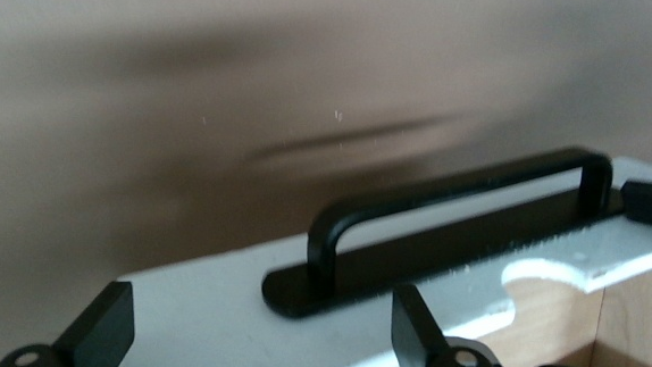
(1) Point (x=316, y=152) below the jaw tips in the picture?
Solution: no
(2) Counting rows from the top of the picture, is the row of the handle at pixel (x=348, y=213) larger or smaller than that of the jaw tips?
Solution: smaller
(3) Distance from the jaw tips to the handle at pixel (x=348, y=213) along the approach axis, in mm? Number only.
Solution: 27
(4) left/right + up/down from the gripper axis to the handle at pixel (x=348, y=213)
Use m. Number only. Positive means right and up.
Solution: (0.034, 0.023)
